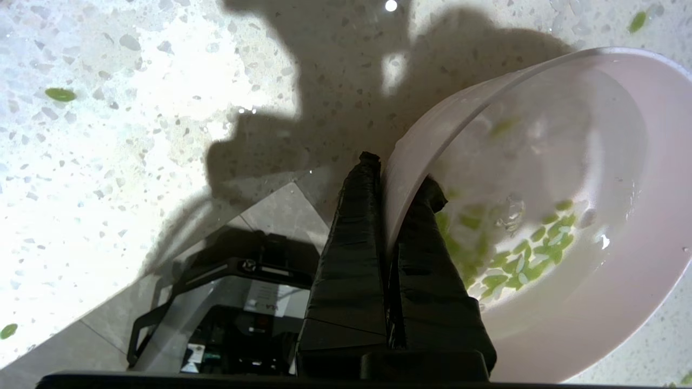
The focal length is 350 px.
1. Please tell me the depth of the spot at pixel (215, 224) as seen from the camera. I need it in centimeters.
Roughly 15.3 cm from the viewpoint.
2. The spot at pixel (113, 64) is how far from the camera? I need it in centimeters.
The camera is 12.1 cm from the spot at pixel (113, 64).
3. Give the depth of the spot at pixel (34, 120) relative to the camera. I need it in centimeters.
Approximately 12.2 cm.
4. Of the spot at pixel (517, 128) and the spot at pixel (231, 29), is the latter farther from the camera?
no
